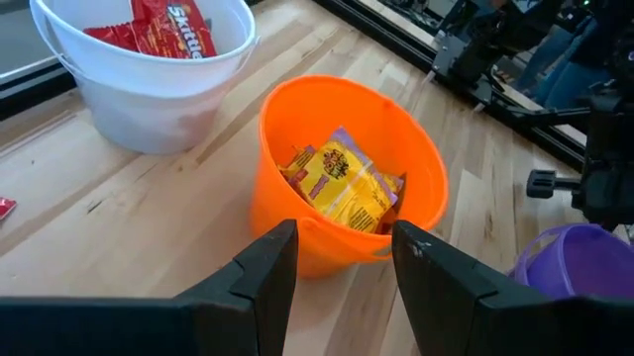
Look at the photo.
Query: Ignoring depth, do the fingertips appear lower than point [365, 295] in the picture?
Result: No
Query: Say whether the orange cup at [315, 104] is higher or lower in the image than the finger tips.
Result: Higher
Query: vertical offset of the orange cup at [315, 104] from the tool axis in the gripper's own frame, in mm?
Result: Up by 24 mm
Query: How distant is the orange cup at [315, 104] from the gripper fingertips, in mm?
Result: About 181 mm
